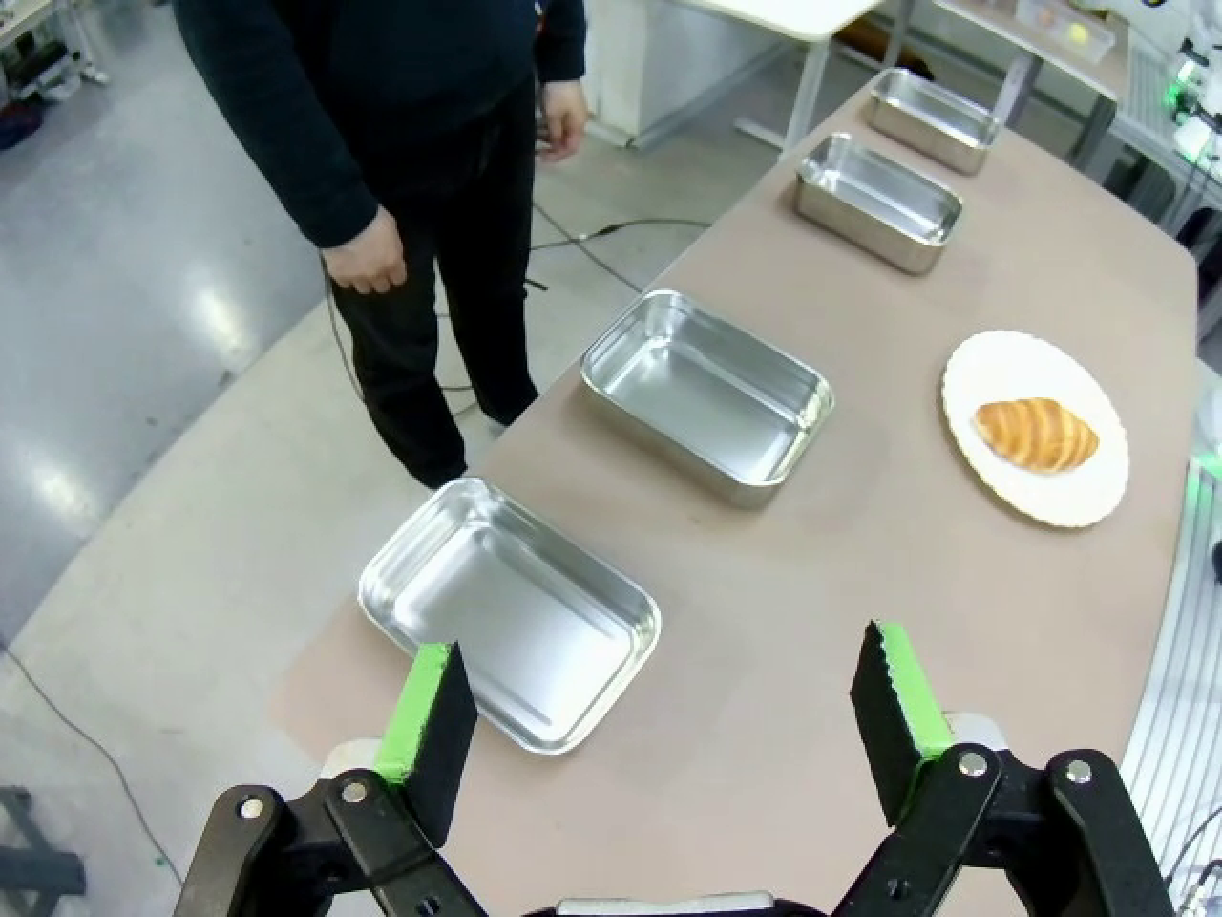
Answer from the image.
**With the camera at the origin and axes x right, y down, z forward, what are the coordinates of the croissant in centimetres?**
(38.7, -3.1, 54.6)

